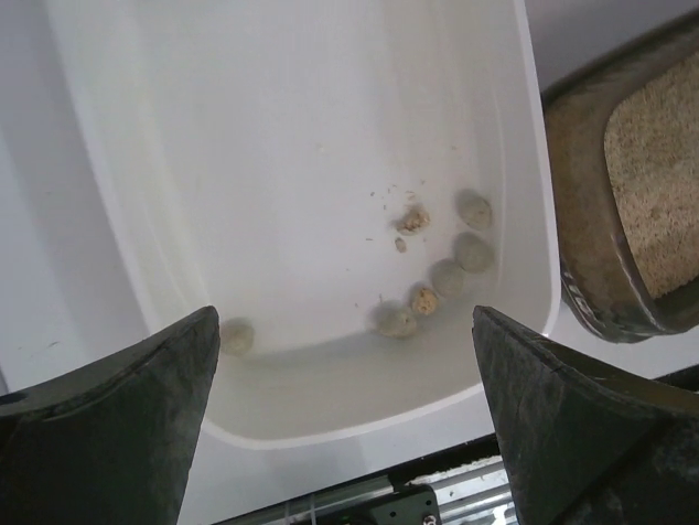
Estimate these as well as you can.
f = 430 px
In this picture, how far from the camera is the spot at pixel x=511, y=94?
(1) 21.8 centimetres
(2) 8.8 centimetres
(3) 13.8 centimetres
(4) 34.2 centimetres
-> 4
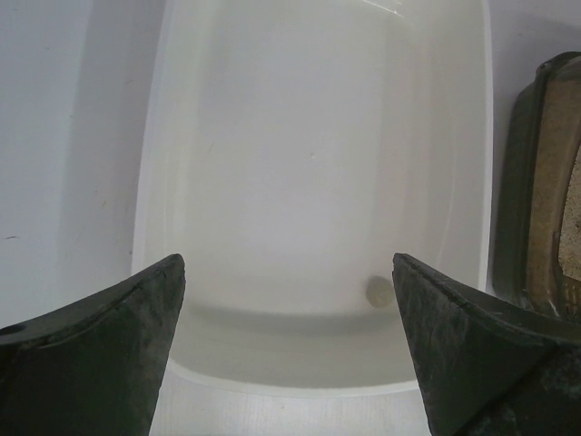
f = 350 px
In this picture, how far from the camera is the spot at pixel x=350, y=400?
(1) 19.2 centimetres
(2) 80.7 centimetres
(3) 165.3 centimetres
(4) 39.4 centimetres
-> 4
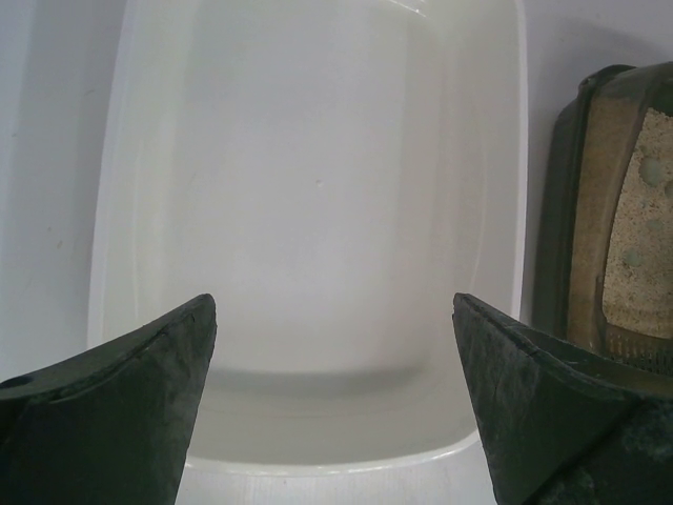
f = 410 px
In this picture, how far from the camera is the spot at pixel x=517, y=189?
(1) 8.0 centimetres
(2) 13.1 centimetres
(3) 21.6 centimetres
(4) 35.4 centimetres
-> 4
